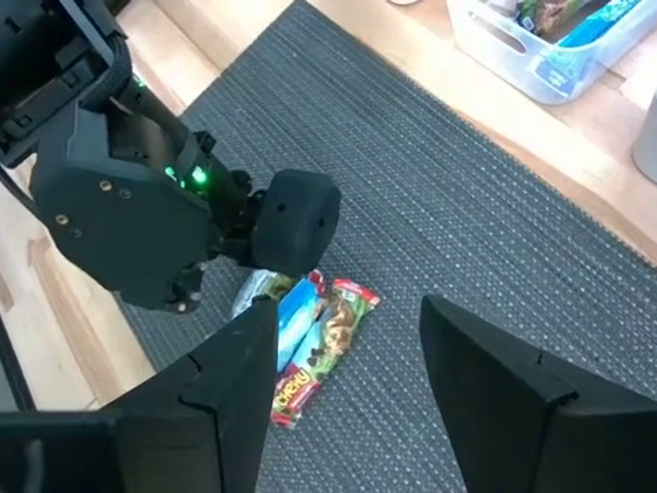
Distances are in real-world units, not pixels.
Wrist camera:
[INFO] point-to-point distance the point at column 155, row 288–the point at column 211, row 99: 0.313 m
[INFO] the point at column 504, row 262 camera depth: 0.339 m
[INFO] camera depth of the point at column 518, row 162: 0.356 m
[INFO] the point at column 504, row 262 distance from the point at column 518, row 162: 0.083 m
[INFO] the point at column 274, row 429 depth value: 0.360 m
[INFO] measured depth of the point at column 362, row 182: 0.394 m
